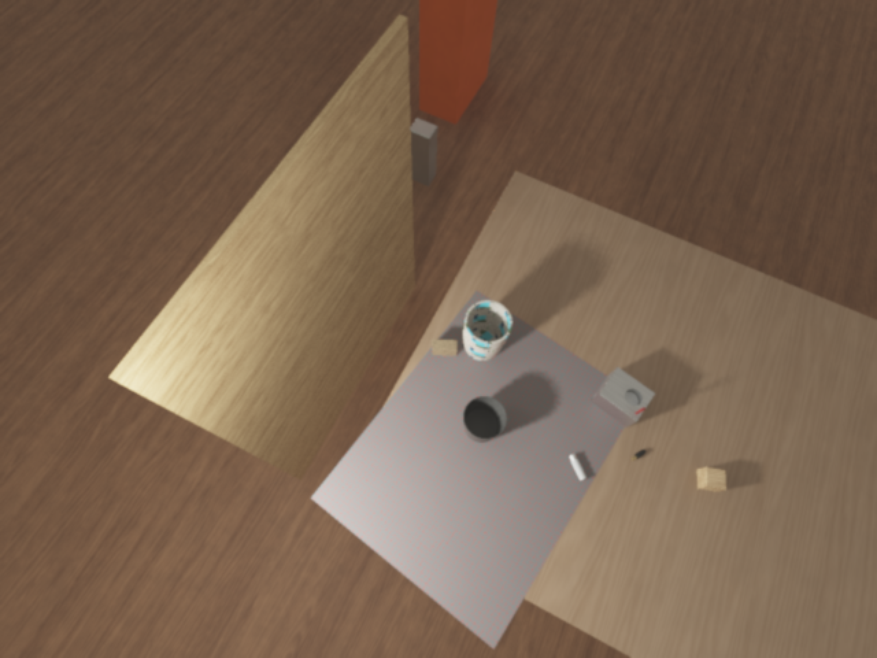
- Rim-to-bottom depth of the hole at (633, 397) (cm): 2.2 cm
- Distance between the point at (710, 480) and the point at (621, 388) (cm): 23.7 cm
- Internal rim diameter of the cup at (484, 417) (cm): 8.3 cm
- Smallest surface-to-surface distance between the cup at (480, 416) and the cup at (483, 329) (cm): 9.1 cm
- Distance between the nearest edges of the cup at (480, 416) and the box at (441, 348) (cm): 12.0 cm
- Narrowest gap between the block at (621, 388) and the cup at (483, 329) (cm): 21.3 cm
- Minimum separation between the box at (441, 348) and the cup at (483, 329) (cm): 1.4 cm
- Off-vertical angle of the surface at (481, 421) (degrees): 90 degrees
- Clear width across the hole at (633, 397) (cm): 3.6 cm
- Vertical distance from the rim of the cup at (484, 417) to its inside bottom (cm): 7.1 cm
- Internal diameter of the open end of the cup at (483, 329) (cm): 8.5 cm
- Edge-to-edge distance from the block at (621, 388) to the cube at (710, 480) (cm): 15.6 cm
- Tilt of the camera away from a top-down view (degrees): 23 degrees
